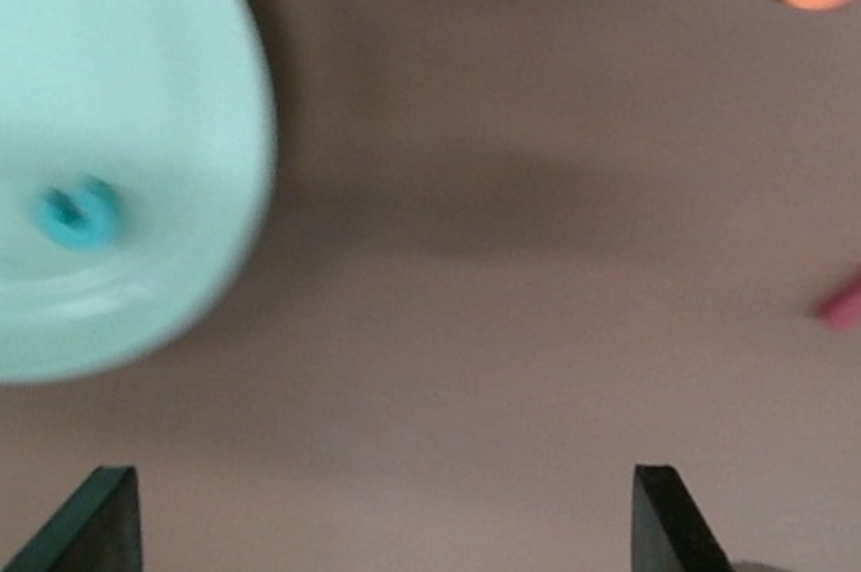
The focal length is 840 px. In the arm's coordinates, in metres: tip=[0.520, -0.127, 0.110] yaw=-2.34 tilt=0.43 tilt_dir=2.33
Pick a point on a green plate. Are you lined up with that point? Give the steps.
Green plate: pixel (11, 127)
Going straight down, the gripper lands at: (412, 181)
Offset right in the image ≈ -0.121 m
Offset up in the image ≈ 0.024 m
Image right, in the arm's axes = (cos(yaw), sin(yaw)) = (cos(-2.34), sin(-2.34)) = (-0.696, -0.718)
Image up, in the arm's axes = (-sin(yaw), cos(yaw)) = (0.718, -0.696)
Move = offset right · image right + offset up · image up = -0.121 · (-0.696, -0.718) + 0.024 · (0.718, -0.696) = (0.101, 0.070) m
New position = tip + move = (0.520, -0.127) + (0.101, 0.070) = (0.621, -0.057) m
Length of the move = √(0.101² + 0.070²) = 0.123 m
Lined up (within 0.02 m)? 0.123 ≥ 0.02, so no
